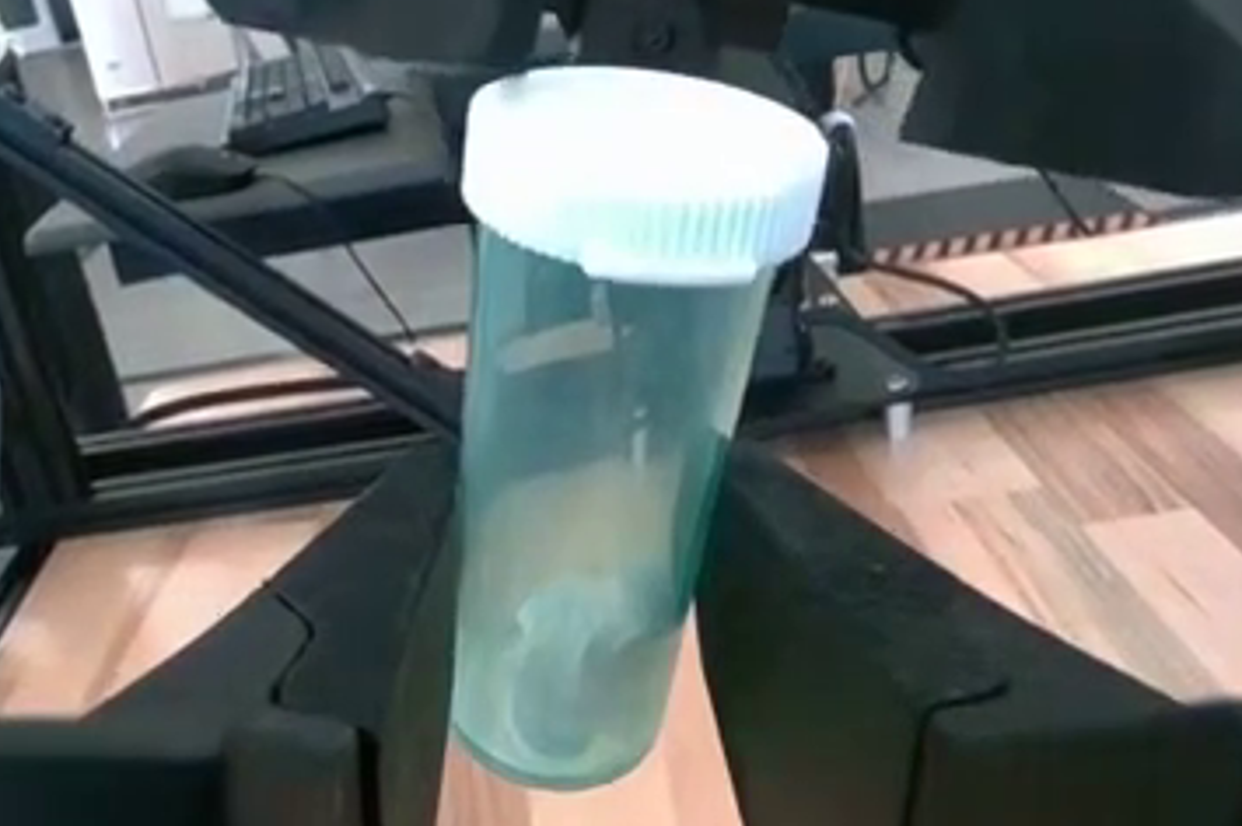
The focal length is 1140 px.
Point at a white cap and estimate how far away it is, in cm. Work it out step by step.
Pixel: (641, 173)
Endpoints: (468, 157), (819, 196)
Span in the image = sqrt((819 - 468)^2 + (196 - 157)^2) = 353 px
Actual span: about 2.6 cm
Distance from the camera = focal length * actual span / span in the image = 1140 * 2.6 / 353 = 8.4 cm
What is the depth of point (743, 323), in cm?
8.8
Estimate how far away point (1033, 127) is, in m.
0.144
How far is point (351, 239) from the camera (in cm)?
90.9
